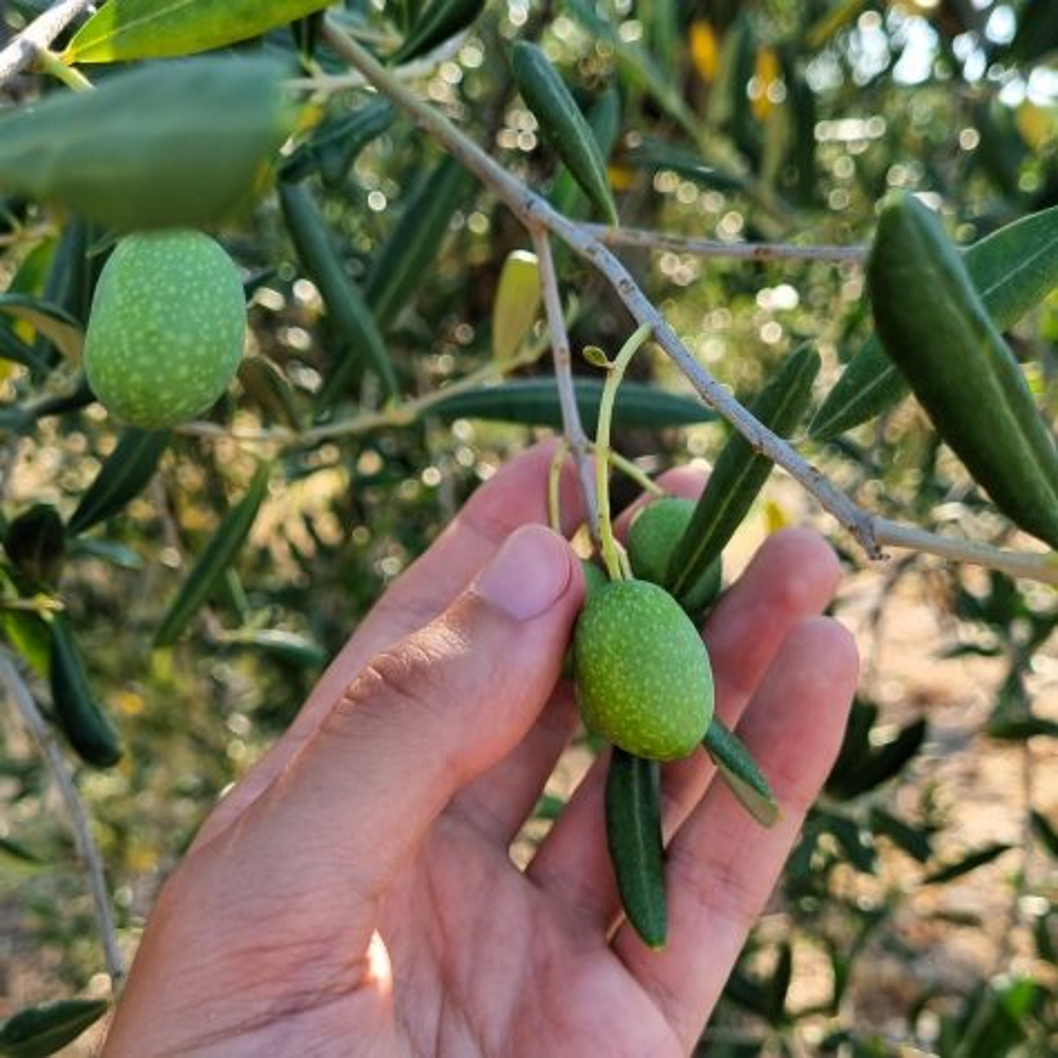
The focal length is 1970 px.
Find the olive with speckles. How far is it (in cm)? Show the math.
Location: (164, 329)
Edges: (141, 427), (186, 231)
Apparent size = √((186 - 141)² + (427 - 231)²) = 201 px
True size ≈ 2.8 cm
Distance = focal length × true size / apparent size = 1970 × 2.8 / 201 = 27.4 cm
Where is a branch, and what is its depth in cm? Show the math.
Location: (614, 277)
Edges: (324, 23), (878, 550)
Apparent size = √((878 - 324)² + (550 - 23)²) = 765 px
True size ≈ 11.0 cm
Distance = focal length × true size / apparent size = 1970 × 11.0 / 765 = 28.3 cm
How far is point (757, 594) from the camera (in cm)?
41.0
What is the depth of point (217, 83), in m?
0.197
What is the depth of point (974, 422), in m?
0.245
